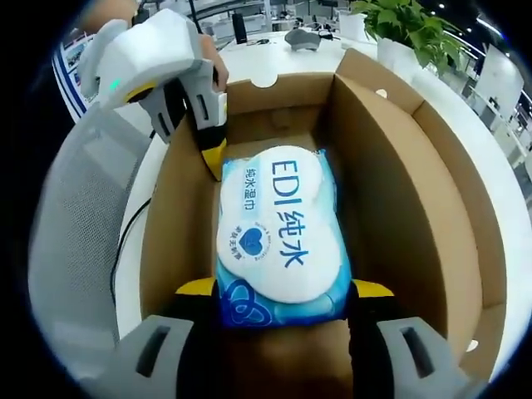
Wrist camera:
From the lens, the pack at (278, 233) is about 9.8cm away.
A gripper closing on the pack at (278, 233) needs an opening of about 7.5cm.
